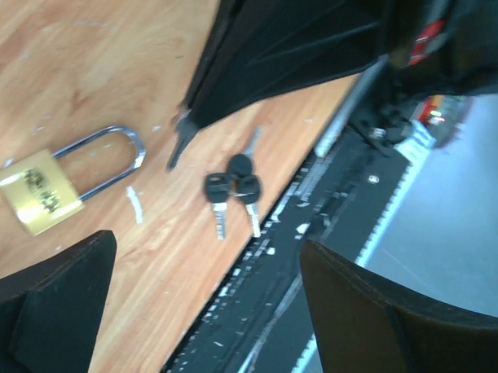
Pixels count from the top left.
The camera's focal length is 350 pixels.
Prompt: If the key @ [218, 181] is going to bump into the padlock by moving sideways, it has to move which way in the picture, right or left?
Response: left

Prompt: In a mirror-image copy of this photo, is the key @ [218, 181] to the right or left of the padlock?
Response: left

